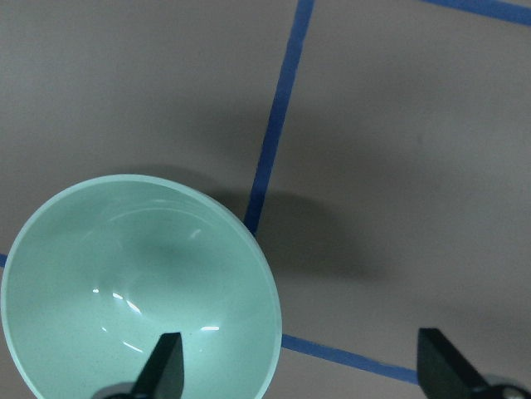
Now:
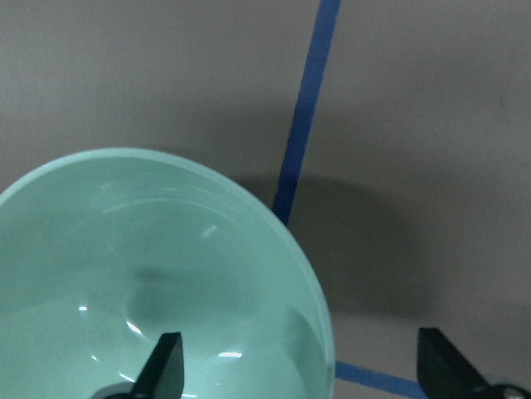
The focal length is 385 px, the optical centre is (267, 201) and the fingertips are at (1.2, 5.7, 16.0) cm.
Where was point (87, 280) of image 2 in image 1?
[98, 271]
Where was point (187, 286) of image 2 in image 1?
[177, 275]
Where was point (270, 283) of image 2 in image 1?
[241, 274]
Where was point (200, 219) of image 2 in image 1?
[187, 224]
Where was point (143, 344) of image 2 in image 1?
[141, 321]
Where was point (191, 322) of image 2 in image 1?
[179, 305]
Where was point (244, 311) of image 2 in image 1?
[220, 296]
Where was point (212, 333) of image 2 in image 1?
[196, 313]
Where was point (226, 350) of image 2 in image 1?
[207, 325]
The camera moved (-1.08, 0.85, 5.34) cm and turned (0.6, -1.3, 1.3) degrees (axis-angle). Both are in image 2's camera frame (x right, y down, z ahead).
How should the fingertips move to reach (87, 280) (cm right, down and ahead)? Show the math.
Same point in image 1: (98, 271)
Lens distortion: small
Without the rotation = (98, 271) rotated by (-0.6, 1.3, -1.3) degrees = (110, 278)
Shift in x = 110 − 87 = 23 px
Pixels from centre = 110 − 267 = -157 px
Depth = (focal length × move right − pixels from centre × move ahead) / shift = (385 × (-1.08) − (-157) × 5.34) / 23 = (-415.8 − (-838.38)) / 23 = 422.58 / 23 = 18.4 cm
Right of the camera = (x − centre x) × depth / focal length = (87 − 267) × 18.4 / 385 = -8.6 cm
Down from the camera = (y − centre y) × depth / focal length = (280 − 201) × 18.4 / 385 = 3.8 cm
Offset = (right, down, depth) − fingertips = (-8.6, 3.8, 18.4) − (1.2, 5.7, 16.0) = (-9.8, -1.9, 2.4) cm
If I closed now, would that point be between the fingertips? no
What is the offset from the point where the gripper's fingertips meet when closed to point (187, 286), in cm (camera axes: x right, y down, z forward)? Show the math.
Same point in image 1: (177, 275)
Lens distortion: small
Without the rotation = (177, 275) rotated by (-0.6, 1.3, -1.3) degrees = (188, 281)
Shift in y = 281 − 286 = -5 px, too small to triangulate
Depth by eye ≈ 19.9 cm
Right of the camera = (x − centre x) × depth / focal length = (187 − 267) × 19.9 / 385 = -4.1 cm
Down from the camera = (y − centre y) × depth / focal length = (286 − 201) × 19.9 / 385 = 4.4 cm
Offset = (right, down, depth) − fingertips = (-4.1, 4.4, 19.9) − (1.2, 5.7, 16.0) = (-5.3, -1.3, 3.9) cm
If I closed now, would that point be between the fingertips? no
